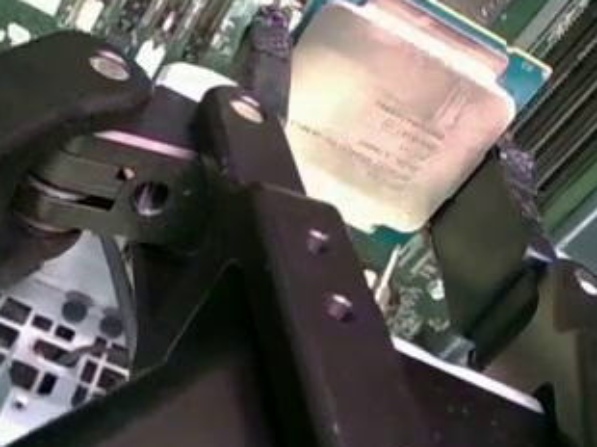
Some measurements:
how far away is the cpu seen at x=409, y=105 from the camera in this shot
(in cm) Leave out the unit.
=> 14.1
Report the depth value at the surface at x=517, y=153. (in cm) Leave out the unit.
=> 15.0
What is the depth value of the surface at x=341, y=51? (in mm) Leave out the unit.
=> 135
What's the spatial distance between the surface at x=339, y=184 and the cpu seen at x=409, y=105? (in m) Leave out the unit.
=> 0.022
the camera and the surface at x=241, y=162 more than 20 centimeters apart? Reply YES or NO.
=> NO
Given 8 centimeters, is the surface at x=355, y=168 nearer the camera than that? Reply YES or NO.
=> NO
